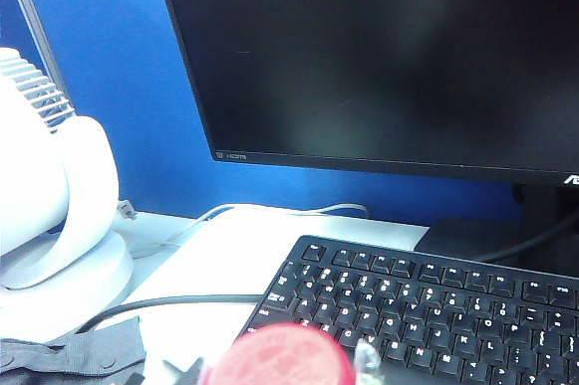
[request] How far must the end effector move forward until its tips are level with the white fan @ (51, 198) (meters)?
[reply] About 0.313m, forward only.
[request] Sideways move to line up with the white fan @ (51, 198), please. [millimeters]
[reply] Looks like 271mm left.
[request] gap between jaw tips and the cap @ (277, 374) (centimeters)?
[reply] About 0.3cm.
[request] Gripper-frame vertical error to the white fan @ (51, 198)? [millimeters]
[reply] The gripper should go 167mm down.
